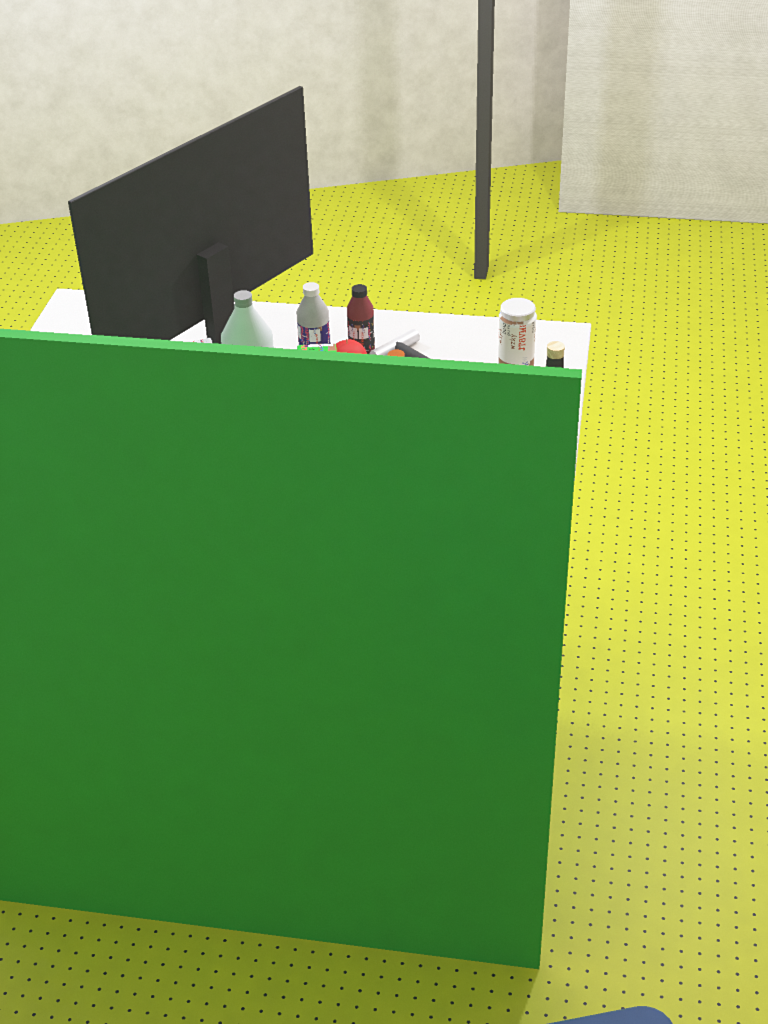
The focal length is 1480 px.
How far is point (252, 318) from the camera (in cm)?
245.7
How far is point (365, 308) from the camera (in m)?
2.793
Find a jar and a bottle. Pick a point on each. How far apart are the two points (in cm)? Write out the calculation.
Jar: pixel (517, 332), depth ≈ 271.6 cm
Bottle: pixel (361, 318), depth ≈ 279.9 cm
Gap across the image ≈ 29.1 cm
Depth gap = 279.9 - 271.6 = 8.3 cm
Straight-line distance = sqrt(gap across the image^2 + depth gap^2) = sqrt(29.1^2 + 8.3^2) = 30.3 cm
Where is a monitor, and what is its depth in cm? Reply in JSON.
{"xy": [197, 226], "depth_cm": 259.4}
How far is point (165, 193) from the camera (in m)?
2.500
